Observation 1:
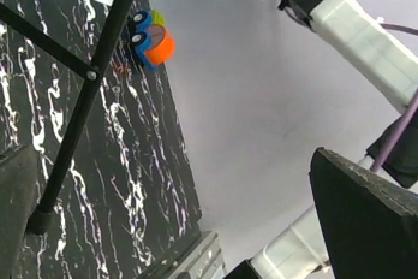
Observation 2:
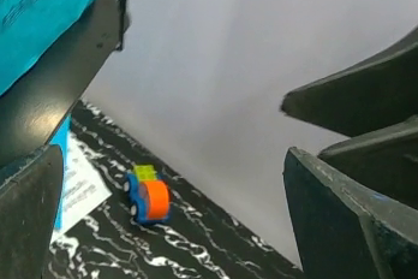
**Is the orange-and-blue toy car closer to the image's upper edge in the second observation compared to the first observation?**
no

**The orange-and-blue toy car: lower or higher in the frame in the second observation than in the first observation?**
lower

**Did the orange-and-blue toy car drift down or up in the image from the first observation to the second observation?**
down

